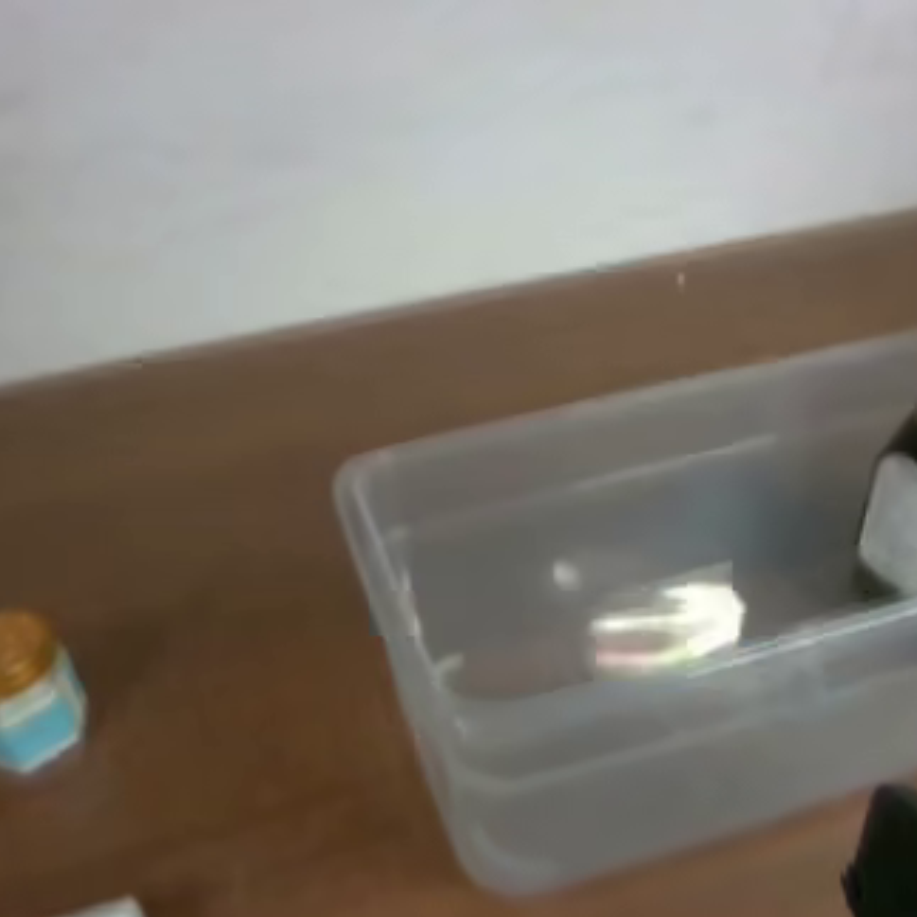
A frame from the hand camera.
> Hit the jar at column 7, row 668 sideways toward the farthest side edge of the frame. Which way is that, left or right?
right
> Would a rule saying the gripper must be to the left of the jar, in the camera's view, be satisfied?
no
